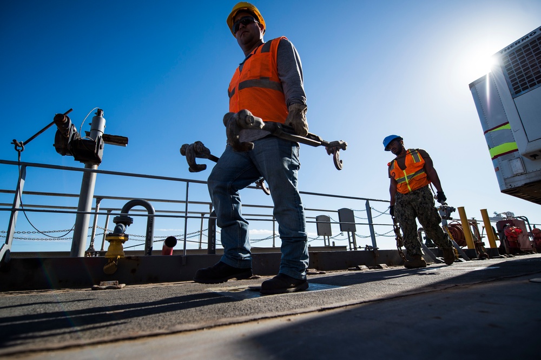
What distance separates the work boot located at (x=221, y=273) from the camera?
About 1.85 meters.
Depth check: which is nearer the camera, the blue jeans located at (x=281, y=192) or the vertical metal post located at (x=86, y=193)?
The blue jeans.
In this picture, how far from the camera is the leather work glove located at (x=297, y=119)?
About 1.91 meters.
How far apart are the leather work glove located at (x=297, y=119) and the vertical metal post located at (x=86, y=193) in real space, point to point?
About 3.64 meters.
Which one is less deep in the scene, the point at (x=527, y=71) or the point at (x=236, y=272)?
The point at (x=236, y=272).
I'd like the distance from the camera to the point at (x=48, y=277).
About 2.44 meters.
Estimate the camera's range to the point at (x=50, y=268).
About 2.46 meters.
